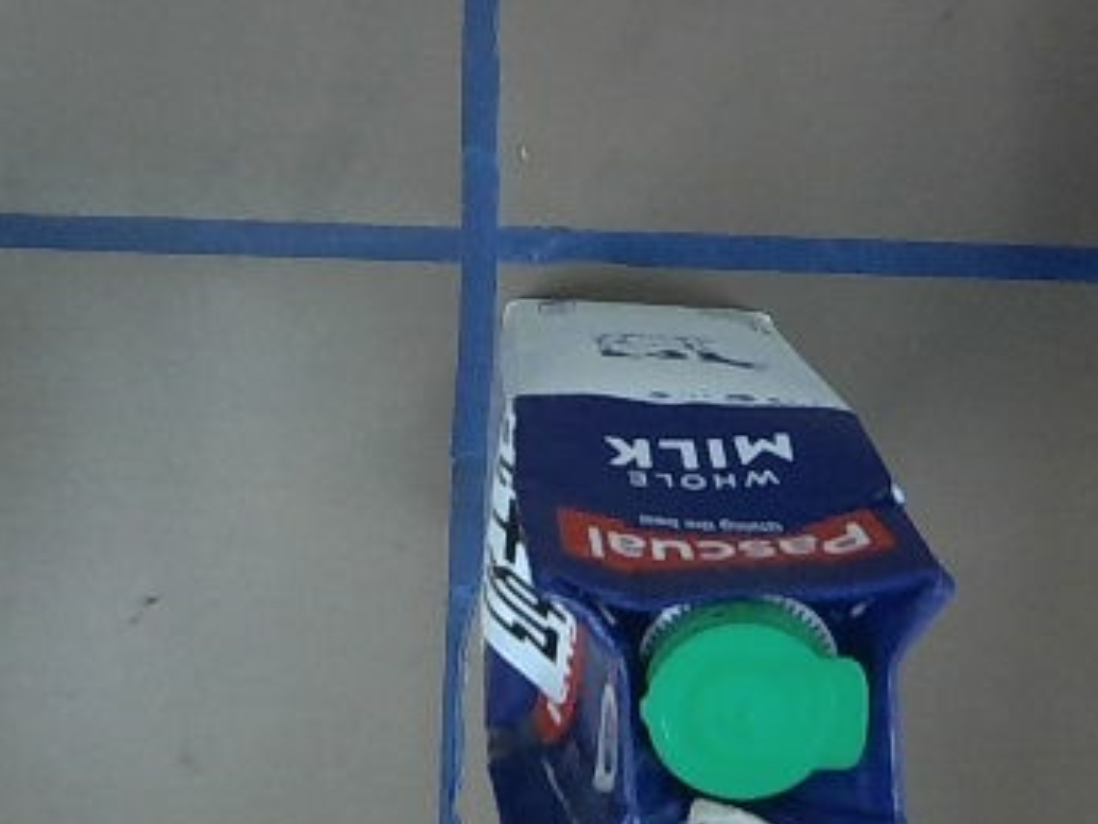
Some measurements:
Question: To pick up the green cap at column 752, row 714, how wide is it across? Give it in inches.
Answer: I'd put it at 1.4 inches.

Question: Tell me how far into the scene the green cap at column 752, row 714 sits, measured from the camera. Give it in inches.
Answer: Depth: 9.2 inches.

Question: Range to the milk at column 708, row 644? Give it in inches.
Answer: Its depth is about 9.2 inches.

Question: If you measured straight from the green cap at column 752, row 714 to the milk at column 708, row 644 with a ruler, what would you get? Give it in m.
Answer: Somewhere around 0.014 meters.

